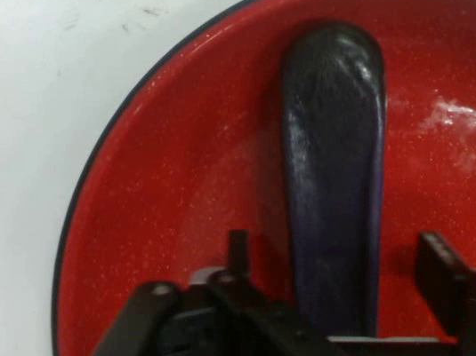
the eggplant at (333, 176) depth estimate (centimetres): 19
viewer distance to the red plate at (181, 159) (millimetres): 227
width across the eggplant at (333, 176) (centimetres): 3
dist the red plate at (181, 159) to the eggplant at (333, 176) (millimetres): 68
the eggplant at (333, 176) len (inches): 4
